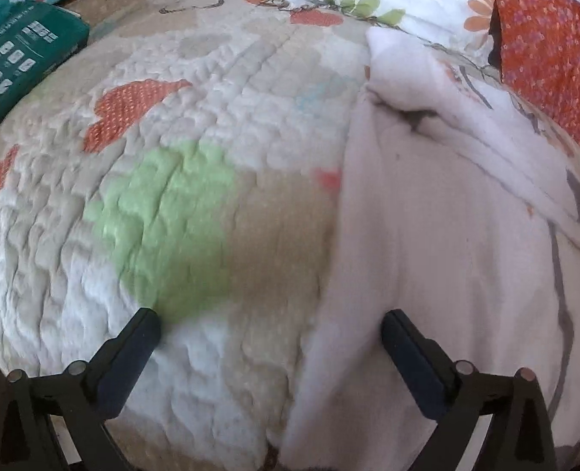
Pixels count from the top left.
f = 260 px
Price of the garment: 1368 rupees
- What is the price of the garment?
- The garment costs 1368 rupees.
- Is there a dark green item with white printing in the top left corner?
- Yes, a dark green item with white printing is in the top left corner.
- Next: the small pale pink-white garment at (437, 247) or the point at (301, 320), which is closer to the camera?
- The point at (301, 320).
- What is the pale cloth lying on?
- It is lying on a quilted, light-coloured cover with coloured patches.
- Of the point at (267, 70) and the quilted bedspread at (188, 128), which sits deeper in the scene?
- The point at (267, 70).
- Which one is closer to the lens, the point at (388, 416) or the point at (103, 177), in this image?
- The point at (388, 416).
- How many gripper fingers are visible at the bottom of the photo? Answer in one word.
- Two
